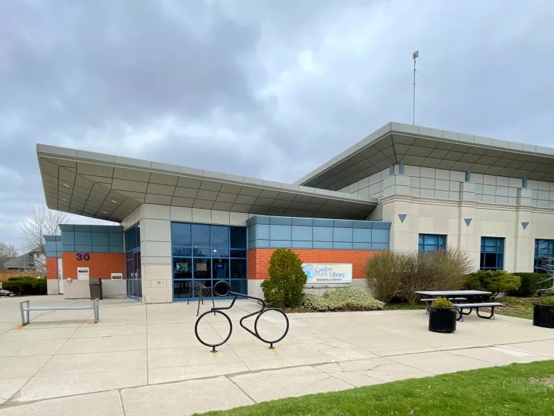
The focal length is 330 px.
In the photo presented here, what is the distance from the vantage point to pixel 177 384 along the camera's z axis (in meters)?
4.93

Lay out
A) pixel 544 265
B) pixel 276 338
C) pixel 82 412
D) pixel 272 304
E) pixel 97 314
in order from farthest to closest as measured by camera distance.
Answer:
1. pixel 544 265
2. pixel 272 304
3. pixel 97 314
4. pixel 276 338
5. pixel 82 412

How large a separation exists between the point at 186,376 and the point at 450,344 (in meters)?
5.92

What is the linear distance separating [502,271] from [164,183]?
605 inches

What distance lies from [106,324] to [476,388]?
9.15 metres

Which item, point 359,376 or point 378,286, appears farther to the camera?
point 378,286

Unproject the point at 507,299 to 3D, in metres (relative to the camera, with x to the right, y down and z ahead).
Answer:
(10.82, 4.31, 15.52)

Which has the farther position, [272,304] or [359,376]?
[272,304]

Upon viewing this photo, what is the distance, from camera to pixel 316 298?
42.4ft

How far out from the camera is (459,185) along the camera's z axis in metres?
17.6

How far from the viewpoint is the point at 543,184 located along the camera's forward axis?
782 inches

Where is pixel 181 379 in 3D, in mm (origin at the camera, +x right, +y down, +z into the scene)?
(-1482, 2668, 5141)

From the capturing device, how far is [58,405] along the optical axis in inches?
166

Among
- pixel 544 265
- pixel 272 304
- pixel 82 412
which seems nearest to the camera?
pixel 82 412

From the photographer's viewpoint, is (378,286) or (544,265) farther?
(544,265)

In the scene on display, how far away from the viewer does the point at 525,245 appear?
730 inches

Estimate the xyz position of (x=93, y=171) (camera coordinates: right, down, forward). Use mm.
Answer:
(-6709, -1332, 12094)

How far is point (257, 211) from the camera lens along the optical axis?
53.0ft

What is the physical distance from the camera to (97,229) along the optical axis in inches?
749

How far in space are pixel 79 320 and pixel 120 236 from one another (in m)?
10.1

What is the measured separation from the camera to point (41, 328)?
8.86 metres

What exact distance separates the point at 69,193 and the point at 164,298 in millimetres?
6715

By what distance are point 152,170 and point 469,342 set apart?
37.2 feet
